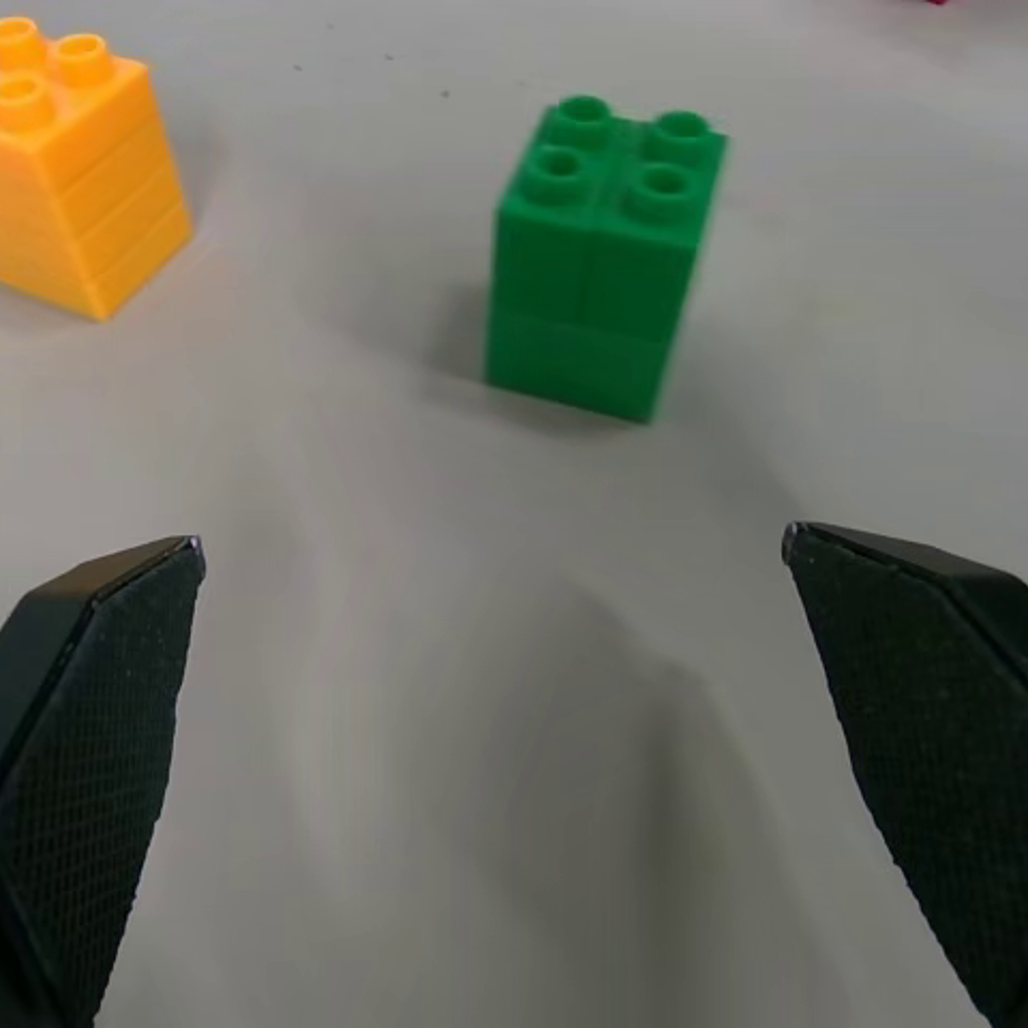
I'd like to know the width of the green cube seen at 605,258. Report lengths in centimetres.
Approximately 3.2 centimetres.

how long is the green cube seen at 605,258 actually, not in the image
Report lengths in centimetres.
around 4.9 centimetres

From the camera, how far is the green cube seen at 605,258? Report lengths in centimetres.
Depth: 13.2 centimetres.

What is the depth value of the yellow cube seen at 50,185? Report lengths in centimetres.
About 15.1 centimetres.

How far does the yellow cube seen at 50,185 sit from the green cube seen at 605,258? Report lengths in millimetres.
It comes to 100 millimetres.

